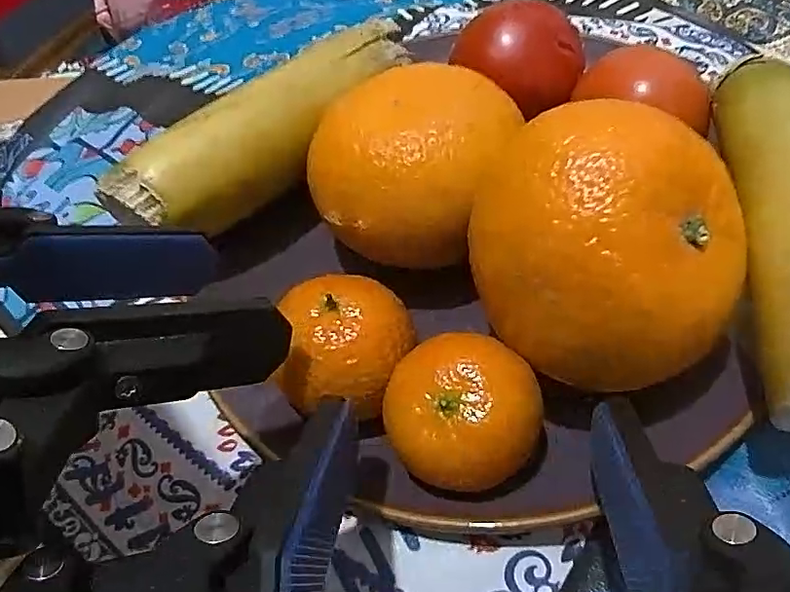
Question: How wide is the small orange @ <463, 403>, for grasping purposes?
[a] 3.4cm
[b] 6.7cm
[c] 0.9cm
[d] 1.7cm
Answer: a

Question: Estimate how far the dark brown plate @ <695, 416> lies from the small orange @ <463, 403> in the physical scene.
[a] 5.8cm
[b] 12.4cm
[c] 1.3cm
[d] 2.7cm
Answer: a

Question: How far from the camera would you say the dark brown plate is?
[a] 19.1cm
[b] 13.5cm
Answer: b

